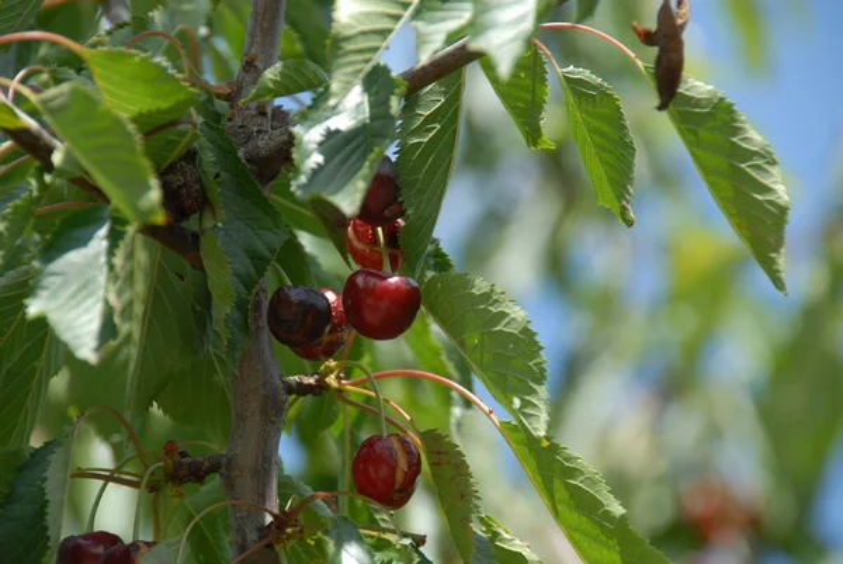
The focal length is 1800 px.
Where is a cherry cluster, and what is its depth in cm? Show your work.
Location: (361, 289)
Opposite edges: (305, 357), (396, 169)
Apparent size = √((396 - 305)² + (357 - 169)²) = 209 px
Real size ≈ 6.1 cm
Distance from the camera = focal length · real size / apparent size = 1800 · 6.1 / 209 = 52.5 cm
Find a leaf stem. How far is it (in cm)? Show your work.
Location: (593, 33)
Opposite edges: (538, 27), (639, 59)
Apparent size = √((639 - 538)² + (59 - 27)²) = 106 px
Real size ≈ 3.2 cm
Distance from the camera = focal length · real size / apparent size = 1800 · 3.2 / 106 = 54.3 cm
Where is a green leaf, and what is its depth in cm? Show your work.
Location: (239, 228)
Opposite edges: (219, 127), (236, 355)
Apparent size = √((236 - 219)² + (355 - 127)²) = 229 px
Real size ≈ 6.5 cm
Distance from the camera = focal length · real size / apparent size = 1800 · 6.5 / 229 = 51.1 cm
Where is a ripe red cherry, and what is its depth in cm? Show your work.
Location: (381, 303)
Opposite edges: (343, 296), (417, 310)
Apparent size = √((417 - 343)² + (310 - 296)²) = 75 px
Real size ≈ 2.2 cm
Distance from the camera = focal length · real size / apparent size = 1800 · 2.2 / 75 = 52.8 cm
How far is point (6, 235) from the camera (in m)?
0.487
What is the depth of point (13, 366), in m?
0.575
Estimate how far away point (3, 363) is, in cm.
57.1
